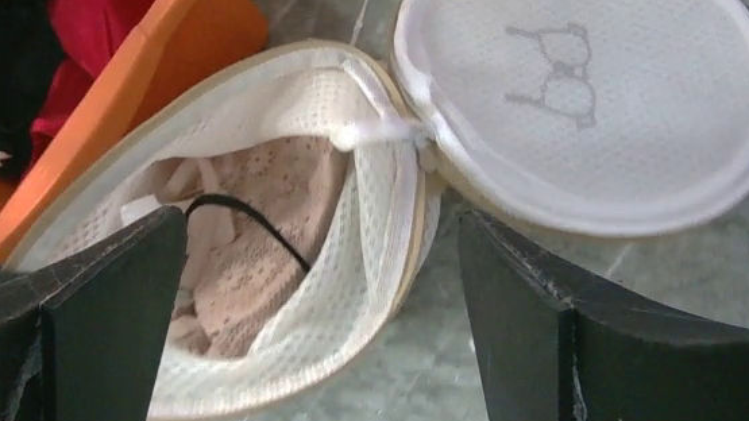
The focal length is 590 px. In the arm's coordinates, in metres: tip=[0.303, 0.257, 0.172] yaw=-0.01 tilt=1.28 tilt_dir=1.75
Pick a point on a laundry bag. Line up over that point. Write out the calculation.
Laundry bag: at (578, 99)
Spot straight below the gripper: (509, 288)
Offset right in the picture ≈ 0.046 m
Offset up in the picture ≈ 0.075 m
Picture right, in the arm's axes = (cos(yaw), sin(yaw)) = (cos(-0.01), sin(-0.01)) = (1.000, -0.010)
Picture up, in the arm's axes = (-sin(yaw), cos(yaw)) = (0.010, 1.000)
Move = offset right · picture right + offset up · picture up = 0.046 · (1.000, -0.010) + 0.075 · (0.010, 1.000) = (0.047, 0.075) m
Target = tip + move = (0.303, 0.257) + (0.047, 0.075) = (0.350, 0.332) m
Distance to move = √(0.047² + 0.075²) = 0.089 m
Lined up to begin with (within 0.02 m)? 0.089 ≥ 0.02, so no
